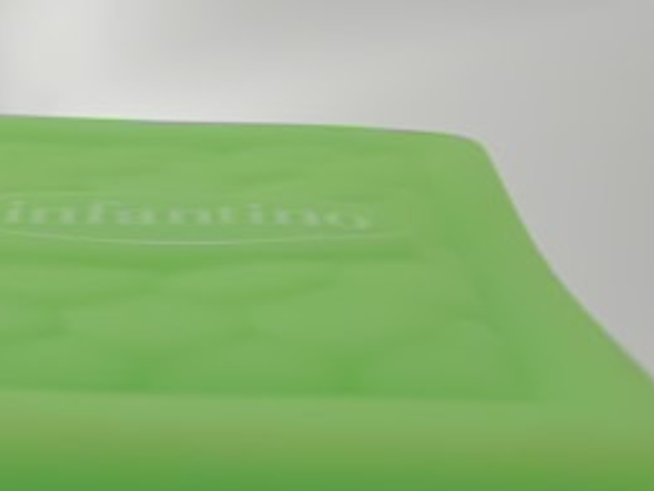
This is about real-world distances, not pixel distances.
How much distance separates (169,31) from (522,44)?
6.3cm

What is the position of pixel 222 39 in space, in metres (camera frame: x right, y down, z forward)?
(-0.019, -0.037, 0.228)

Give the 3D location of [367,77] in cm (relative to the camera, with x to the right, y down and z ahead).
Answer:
(0.7, -3.0, 23.3)

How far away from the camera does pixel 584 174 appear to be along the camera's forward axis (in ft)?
0.80

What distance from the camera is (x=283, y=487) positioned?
0.222 feet

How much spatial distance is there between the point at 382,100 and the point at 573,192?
0.131ft

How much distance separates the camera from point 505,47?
0.767 feet

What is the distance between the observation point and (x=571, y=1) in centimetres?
23.2

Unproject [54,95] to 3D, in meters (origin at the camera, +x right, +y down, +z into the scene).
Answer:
(-0.049, -0.027, 0.229)

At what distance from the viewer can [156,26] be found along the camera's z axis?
22.6cm

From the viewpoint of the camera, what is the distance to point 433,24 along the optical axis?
0.23 meters

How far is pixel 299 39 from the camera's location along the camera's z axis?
0.753 feet

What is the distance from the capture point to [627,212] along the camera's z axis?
0.812 feet

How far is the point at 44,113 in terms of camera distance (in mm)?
231
